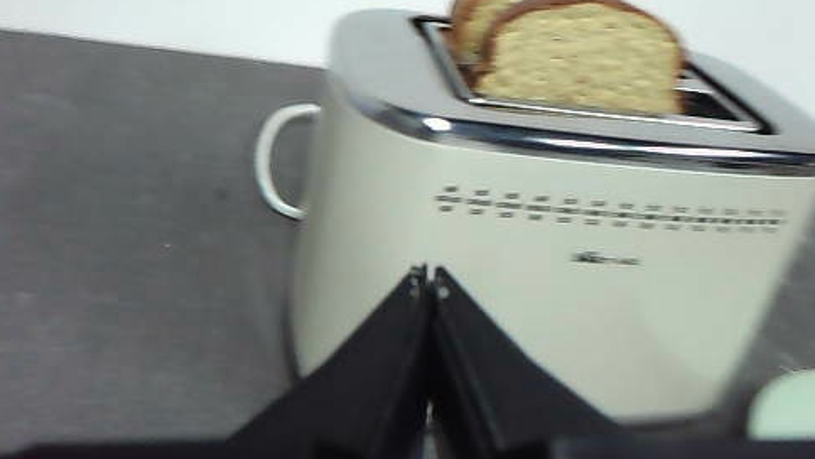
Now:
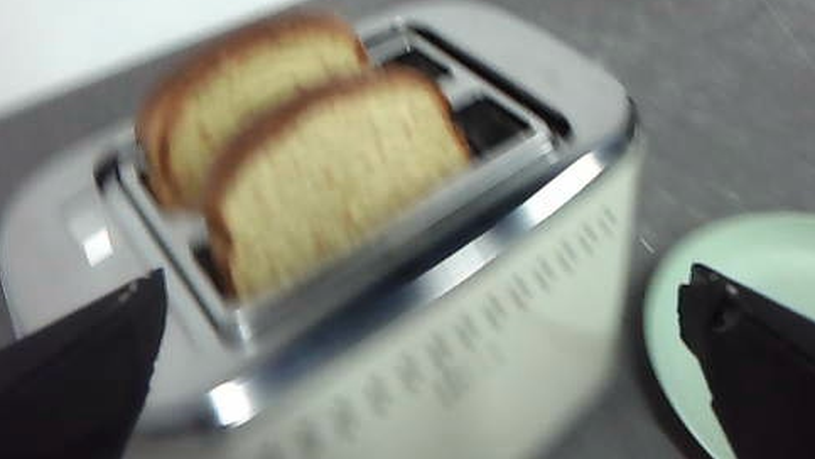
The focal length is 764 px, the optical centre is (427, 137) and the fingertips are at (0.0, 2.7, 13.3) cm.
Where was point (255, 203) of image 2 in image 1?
[518, 43]
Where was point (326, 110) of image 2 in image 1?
[595, 12]
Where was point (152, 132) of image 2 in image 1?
[463, 1]
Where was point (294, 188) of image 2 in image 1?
[548, 48]
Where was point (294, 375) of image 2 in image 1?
[493, 138]
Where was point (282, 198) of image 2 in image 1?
[536, 51]
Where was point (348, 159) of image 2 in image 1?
[593, 54]
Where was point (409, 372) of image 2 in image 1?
[569, 206]
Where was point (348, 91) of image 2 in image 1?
[615, 8]
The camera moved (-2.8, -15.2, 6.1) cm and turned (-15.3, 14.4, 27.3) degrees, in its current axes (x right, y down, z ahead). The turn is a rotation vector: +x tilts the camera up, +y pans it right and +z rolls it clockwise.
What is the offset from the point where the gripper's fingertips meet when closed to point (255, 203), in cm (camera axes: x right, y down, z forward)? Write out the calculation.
Match in image 1: (518, 43)
Lens distortion: small
With the camera's turn undone = (518, 43) rotated by (15.3, -14.4, -27.3) degrees = (221, -159)
Disparity in y = -159 - 203 = -362 px
Pixels from centre = -159 - 137 = -296 px
Depth = (focal length * move down - pixels from centre * move ahead) / disparity = (764 * (-15.2) - (-296) * 6.1) / (-362) = (-11612.8 - (-1805.6)) / (-362) = -9807.2 / (-362) = 27.1 cm
Right of the camera = (x - centre x) * depth / focal length = (255 - 427) * 27.1 / 764 = -6.1 cm
Down from the camera = (y - centre y) * depth / focal length = (203 - 137) * 27.1 / 764 = 2.3 cm
Offset = (right, down, depth) - fingertips = (-6.1, 2.3, 27.1) - (0.0, 2.7, 13.3) = (-6.1, -0.4, 13.8) cm
Between the fingers? no
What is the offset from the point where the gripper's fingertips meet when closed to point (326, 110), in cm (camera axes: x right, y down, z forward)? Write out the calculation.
Match in image 1: (595, 12)
Lens distortion: small
With the camera's turn undone = (595, 12) rotated by (15.3, -14.4, -27.3) degrees = (280, -226)
Disparity in y = -226 - 110 = -336 px
Pixels from centre = -226 - 137 = -363 px
Depth = (focal length * move down - pixels from centre * move ahead) / disparity = (764 * (-15.2) - (-363) * 6.1) / (-336) = (-11612.8 - (-2214.3)) / (-336) = -9398.5 / (-336) = 28.0 cm
Right of the camera = (x - centre x) * depth / focal length = (326 - 427) * 28.0 / 764 = -3.7 cm
Down from the camera = (y - centre y) * depth / focal length = (110 - 137) * 28.0 / 764 = -1.0 cm
Offset = (right, down, depth) - fingertips = (-3.7, -1.0, 28.0) - (0.0, 2.7, 13.3) = (-3.7, -3.7, 14.7) cm
Between the fingers? no
